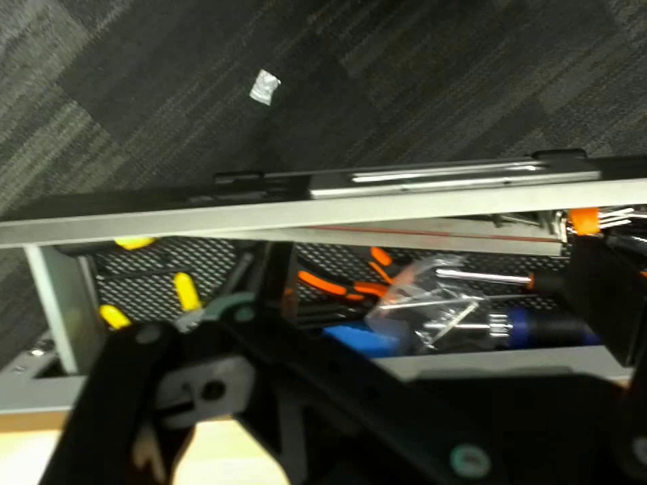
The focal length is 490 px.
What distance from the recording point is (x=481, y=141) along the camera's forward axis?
119.8 cm

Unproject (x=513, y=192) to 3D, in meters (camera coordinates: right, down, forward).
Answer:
(0.130, -0.034, 0.326)

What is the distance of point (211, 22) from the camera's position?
3.737ft

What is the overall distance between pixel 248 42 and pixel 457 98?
508 millimetres

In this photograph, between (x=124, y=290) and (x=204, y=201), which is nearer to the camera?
(x=204, y=201)

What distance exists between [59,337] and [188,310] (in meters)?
0.097

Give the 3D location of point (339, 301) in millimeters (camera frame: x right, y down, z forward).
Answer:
(14, 49, 412)

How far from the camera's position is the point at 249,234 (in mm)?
394

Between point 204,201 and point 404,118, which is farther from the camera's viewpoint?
point 404,118

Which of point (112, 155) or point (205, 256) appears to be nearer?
point (205, 256)

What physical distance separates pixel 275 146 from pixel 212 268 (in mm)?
850

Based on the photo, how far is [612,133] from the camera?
1.160 m

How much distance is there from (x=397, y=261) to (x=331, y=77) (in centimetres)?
86.4

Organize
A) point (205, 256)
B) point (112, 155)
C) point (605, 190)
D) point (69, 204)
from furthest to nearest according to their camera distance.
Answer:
point (112, 155) → point (205, 256) → point (69, 204) → point (605, 190)

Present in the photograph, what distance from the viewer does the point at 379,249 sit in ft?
1.311

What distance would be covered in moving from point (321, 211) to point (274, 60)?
36.29 inches

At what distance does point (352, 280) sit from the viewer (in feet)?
1.369

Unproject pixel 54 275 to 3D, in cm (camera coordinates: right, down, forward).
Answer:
(-20.5, 2.5, 39.9)

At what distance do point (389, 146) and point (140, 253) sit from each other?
0.889 metres

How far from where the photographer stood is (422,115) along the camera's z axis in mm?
1184

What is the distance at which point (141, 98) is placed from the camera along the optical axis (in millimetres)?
1213

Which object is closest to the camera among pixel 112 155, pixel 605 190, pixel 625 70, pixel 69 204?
pixel 605 190

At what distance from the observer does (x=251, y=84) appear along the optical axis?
3.881 feet
